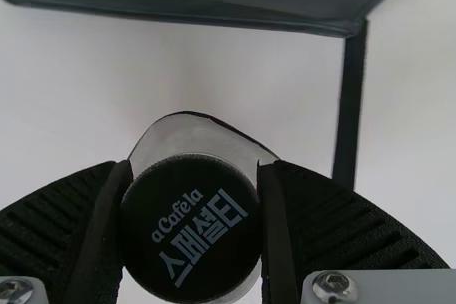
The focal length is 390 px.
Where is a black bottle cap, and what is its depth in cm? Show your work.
Location: (190, 222)
Edge pixels: (191, 154), (191, 303)
Span in pixels = 303 - 154 = 149 px
Actual span ≈ 3.7 cm
Distance from the camera = focal length * actual span / span in pixels = 390 * 3.7 / 149 = 9.7 cm
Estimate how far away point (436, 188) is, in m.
0.315
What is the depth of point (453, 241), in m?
0.311
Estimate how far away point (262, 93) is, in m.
0.319
